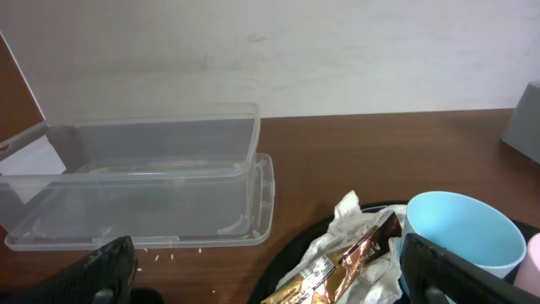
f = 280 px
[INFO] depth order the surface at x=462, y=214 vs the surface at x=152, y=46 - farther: surface at x=152, y=46
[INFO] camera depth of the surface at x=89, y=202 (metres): 0.307
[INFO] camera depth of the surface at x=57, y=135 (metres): 0.419
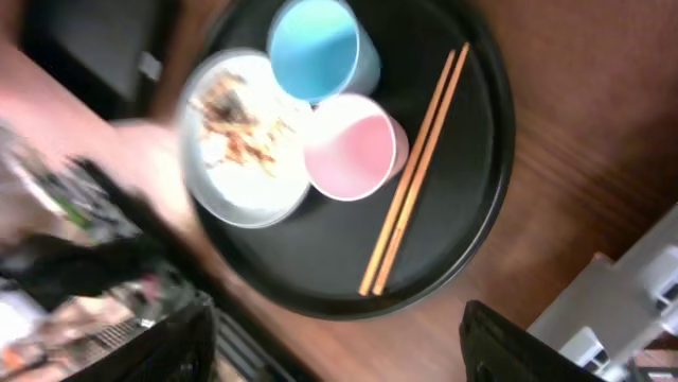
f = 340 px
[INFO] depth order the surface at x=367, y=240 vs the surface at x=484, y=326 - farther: surface at x=367, y=240
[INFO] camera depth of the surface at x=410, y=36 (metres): 0.307
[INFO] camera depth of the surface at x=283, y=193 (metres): 0.377
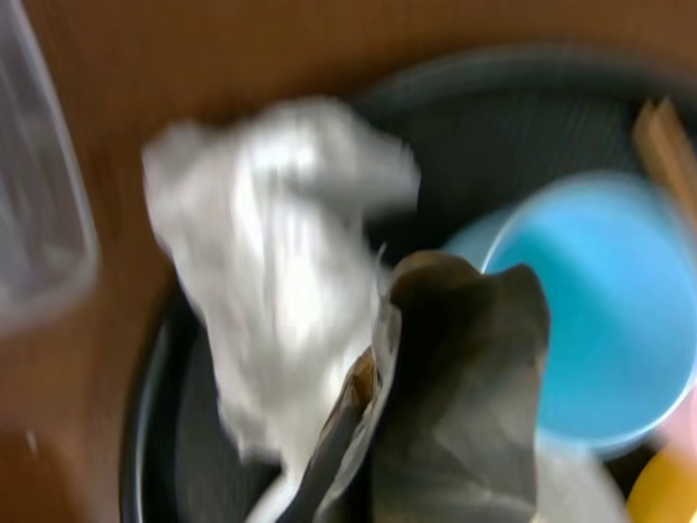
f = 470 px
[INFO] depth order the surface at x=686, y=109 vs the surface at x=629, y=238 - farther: surface at x=686, y=109
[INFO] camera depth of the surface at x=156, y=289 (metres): 0.210
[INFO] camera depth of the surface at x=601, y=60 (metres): 0.207
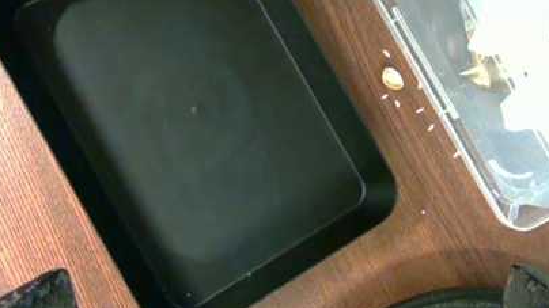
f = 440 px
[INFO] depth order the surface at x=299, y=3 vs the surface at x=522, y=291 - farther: surface at x=299, y=3
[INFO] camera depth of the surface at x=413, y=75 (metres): 0.361
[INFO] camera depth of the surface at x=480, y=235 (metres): 0.360
